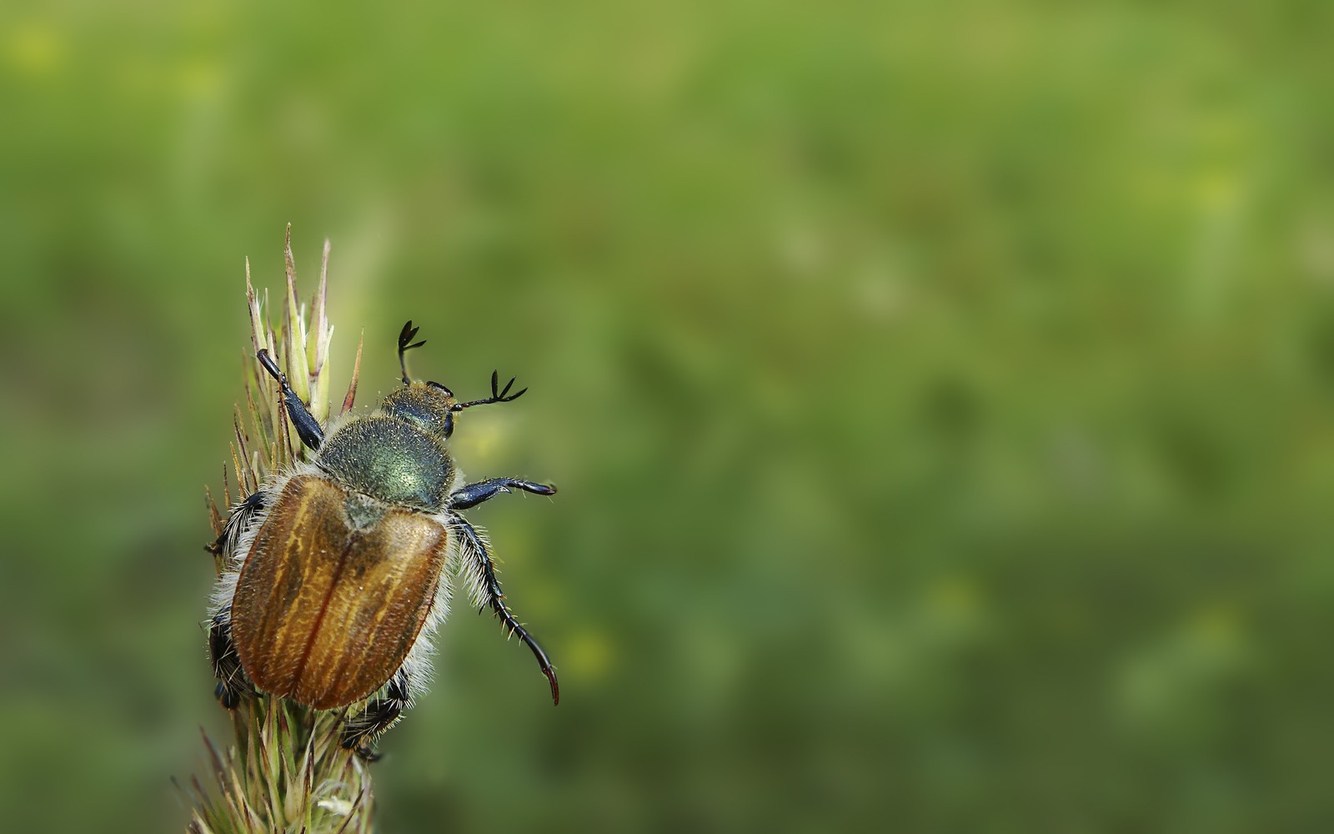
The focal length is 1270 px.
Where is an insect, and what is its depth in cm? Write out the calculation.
Position in the image: (358, 558)
Opposite edges: (290, 698), (442, 386)
Span in pixels = sqrt((442 - 290)^2 + (698 - 386)^2) = 347 px
Actual span: about 1.2 cm
Depth = focal length * actual span / span in pixels = 1270 * 1.2 / 347 = 4.4 cm
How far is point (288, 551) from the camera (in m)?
0.040
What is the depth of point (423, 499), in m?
0.046
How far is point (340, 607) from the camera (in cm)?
4.0
